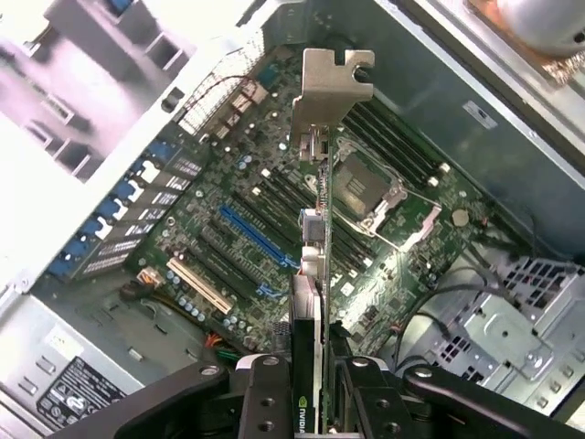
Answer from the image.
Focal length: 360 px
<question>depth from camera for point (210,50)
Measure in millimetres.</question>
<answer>It's 253 mm away.</answer>
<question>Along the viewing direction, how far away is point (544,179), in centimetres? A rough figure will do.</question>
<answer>It's roughly 30 cm from the lens.</answer>
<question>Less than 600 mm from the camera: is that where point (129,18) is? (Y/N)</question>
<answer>Y.</answer>
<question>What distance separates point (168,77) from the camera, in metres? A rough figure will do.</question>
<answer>The depth is 0.41 m.</answer>
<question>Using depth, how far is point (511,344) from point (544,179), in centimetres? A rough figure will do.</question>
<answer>That's roughly 15 cm.</answer>
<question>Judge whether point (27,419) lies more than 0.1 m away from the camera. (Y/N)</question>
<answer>Y.</answer>
